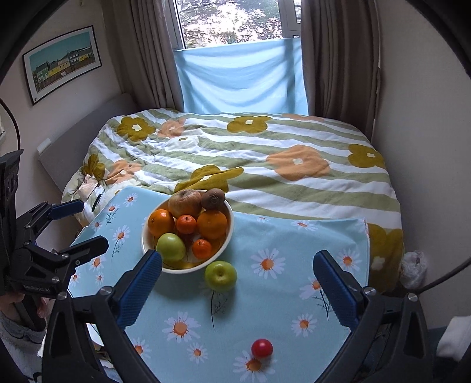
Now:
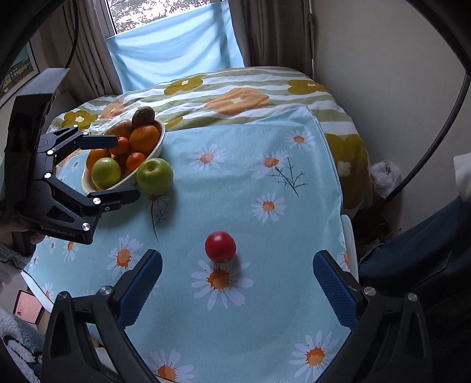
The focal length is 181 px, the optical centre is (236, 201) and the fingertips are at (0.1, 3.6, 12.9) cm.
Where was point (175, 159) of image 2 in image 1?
[239, 254]
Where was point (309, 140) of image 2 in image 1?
[356, 263]
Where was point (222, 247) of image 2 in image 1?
[263, 351]
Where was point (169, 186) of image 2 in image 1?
[231, 288]
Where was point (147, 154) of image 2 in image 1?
[214, 247]
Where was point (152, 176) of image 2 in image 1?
[220, 283]
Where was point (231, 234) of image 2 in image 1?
[271, 341]
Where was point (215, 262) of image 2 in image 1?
[254, 354]
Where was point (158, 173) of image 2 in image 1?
[225, 282]
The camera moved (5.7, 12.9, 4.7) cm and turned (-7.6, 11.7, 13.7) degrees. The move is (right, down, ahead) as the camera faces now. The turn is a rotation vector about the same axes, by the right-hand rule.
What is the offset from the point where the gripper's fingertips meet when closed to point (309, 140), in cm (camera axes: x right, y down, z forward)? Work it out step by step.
Same point in image 1: (356, 263)
Lens distortion: too large to triangulate
Estimated depth ≈ 26.9 cm
Right of the camera ≈ 12.1 cm
Down from the camera ≈ -10.1 cm
Offset = (right, down, depth) - fingertips = (12.1, -10.1, 26.9) - (0.1, 3.6, 12.9) = (12.0, -13.7, 14.0) cm
Is that point where the fingertips would close? no
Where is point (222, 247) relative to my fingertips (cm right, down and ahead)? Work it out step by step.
Same point in image 1: (263, 351)
Lens distortion: too large to triangulate
Estimated depth ≈ 16.8 cm
Right of the camera = (x - centre x) * depth / focal length = (222 - 236) * 16.8 / 181 = -1.3 cm
Down from the camera = (y - centre y) * depth / focal length = (247 - 201) * 16.8 / 181 = 4.3 cm
Offset = (right, down, depth) - fingertips = (-1.3, 4.3, 16.8) - (0.1, 3.6, 12.9) = (-1.4, 0.7, 3.9) cm
Is that point where the fingertips would close? no
